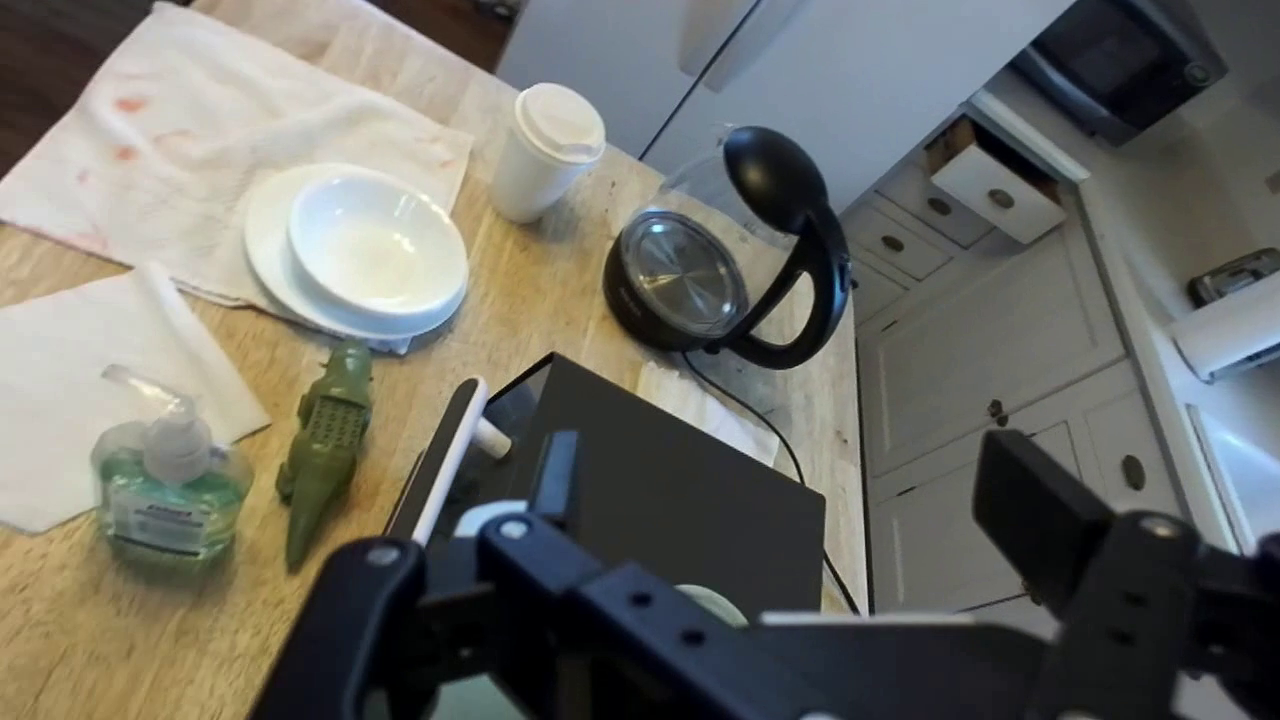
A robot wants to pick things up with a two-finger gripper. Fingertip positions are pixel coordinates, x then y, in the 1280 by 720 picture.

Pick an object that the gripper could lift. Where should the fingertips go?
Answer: [[275, 436], [372, 454]]

